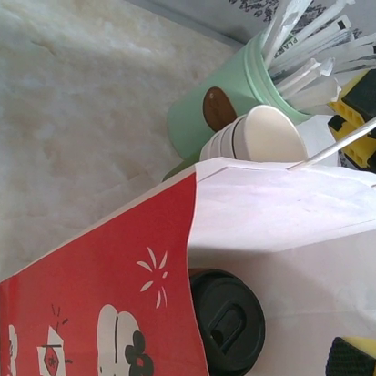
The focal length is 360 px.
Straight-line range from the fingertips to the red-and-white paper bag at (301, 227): 184 millimetres.
